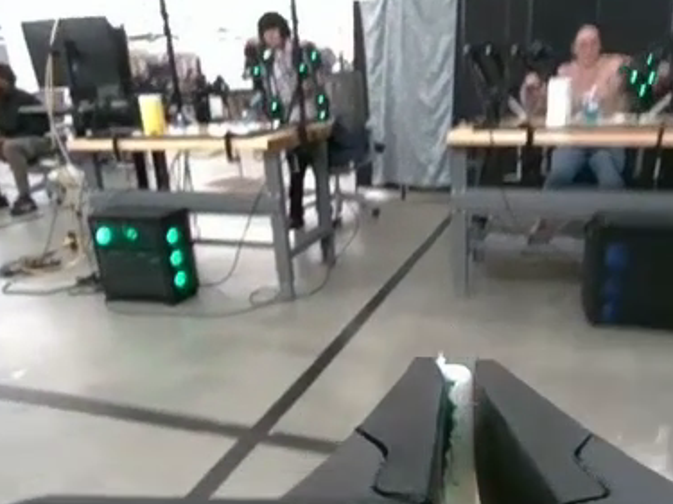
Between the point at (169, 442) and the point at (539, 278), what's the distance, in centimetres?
205.6 centimetres.

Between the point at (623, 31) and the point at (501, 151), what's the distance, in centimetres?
171.6 centimetres.

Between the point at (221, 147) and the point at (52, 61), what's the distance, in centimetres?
152.6 centimetres.

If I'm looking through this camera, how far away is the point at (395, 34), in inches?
188.1 inches.

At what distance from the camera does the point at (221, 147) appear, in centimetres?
287.5 centimetres.

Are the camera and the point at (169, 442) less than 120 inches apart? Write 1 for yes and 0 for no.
1

